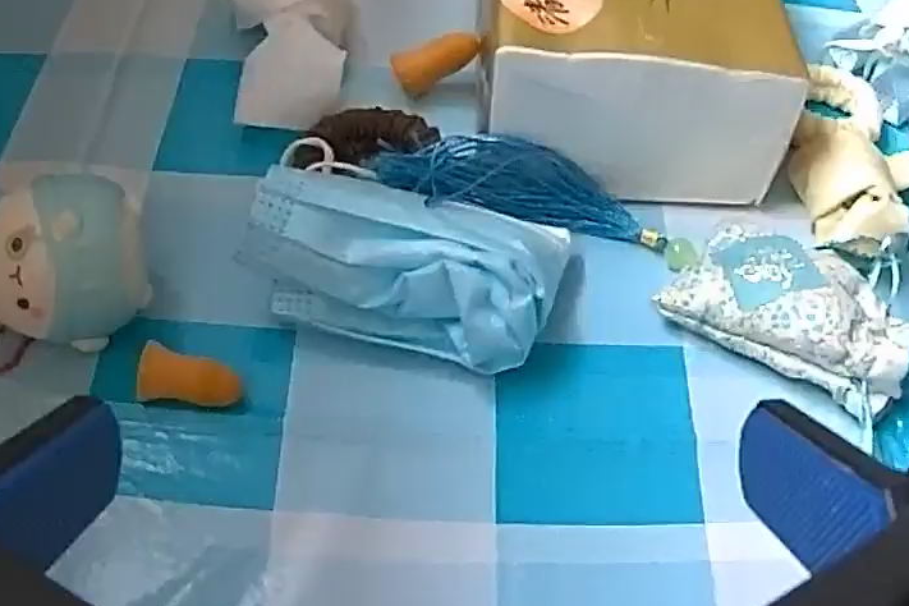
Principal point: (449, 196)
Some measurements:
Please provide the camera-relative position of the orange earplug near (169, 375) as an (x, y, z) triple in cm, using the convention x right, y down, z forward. -6.8, 5.1, 24.0
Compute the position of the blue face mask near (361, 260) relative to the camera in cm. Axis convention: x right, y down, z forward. -1.8, 2.0, 24.7
